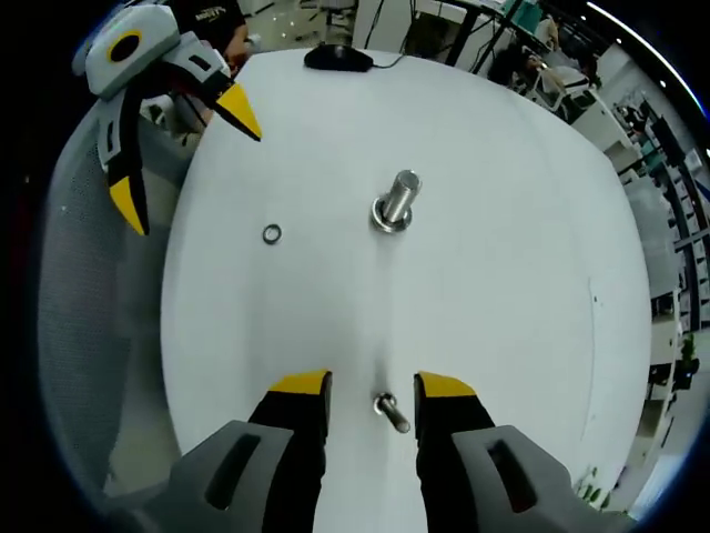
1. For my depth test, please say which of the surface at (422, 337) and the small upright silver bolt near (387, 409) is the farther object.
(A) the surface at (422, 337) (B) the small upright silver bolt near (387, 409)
A
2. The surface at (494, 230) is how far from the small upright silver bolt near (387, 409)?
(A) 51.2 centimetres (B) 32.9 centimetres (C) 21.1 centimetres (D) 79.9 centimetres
C
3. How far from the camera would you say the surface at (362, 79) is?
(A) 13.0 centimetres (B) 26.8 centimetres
B
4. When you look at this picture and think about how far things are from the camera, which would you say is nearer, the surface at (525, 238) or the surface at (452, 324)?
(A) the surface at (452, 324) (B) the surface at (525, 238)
A
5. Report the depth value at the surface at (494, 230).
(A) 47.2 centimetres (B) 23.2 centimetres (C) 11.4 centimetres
B
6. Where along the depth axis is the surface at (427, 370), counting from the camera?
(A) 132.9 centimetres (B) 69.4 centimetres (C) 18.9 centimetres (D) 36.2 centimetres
C
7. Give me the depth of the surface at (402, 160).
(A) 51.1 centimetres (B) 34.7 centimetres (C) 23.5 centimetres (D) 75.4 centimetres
C
